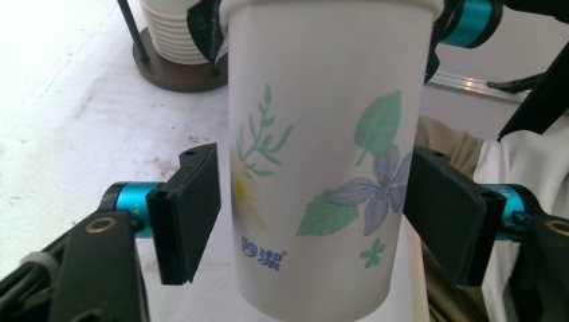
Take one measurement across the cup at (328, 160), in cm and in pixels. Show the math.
True span ≈ 4.2 cm
Edge pixels: (231, 160), (409, 160)
Span in pixels = 409 - 231 = 178 px
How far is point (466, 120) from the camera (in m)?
1.076
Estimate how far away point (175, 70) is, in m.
0.253
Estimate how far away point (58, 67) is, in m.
0.262
